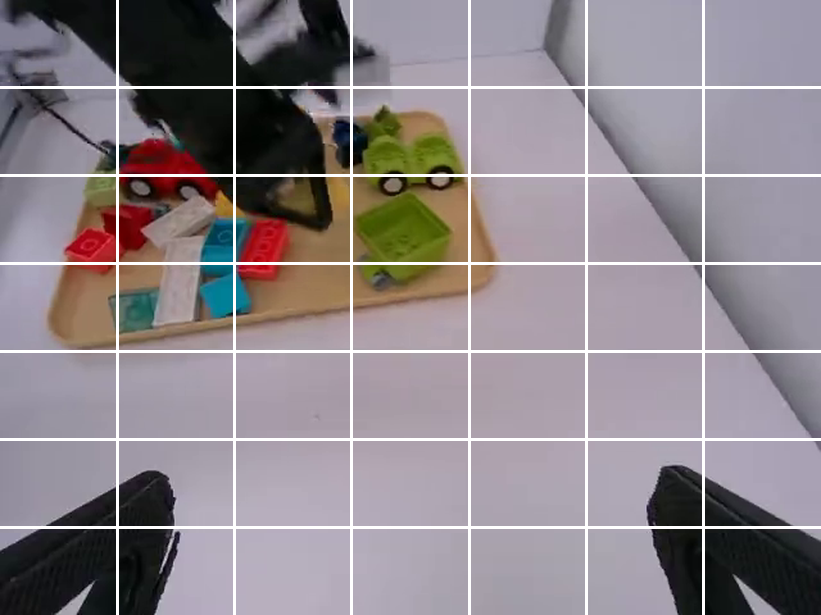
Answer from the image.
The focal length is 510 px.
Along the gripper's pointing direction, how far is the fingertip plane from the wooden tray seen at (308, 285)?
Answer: 337 mm
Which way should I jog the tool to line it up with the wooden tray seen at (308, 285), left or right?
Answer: Left
